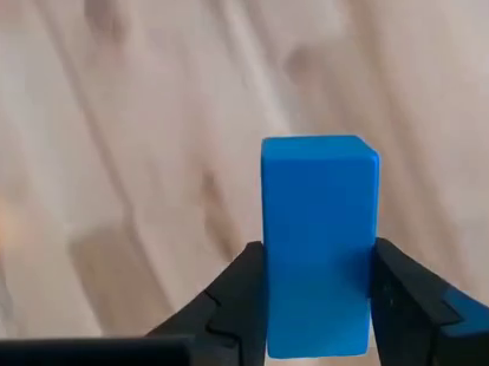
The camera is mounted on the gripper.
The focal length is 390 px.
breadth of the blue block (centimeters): 3
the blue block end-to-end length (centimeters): 6
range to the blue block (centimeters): 9
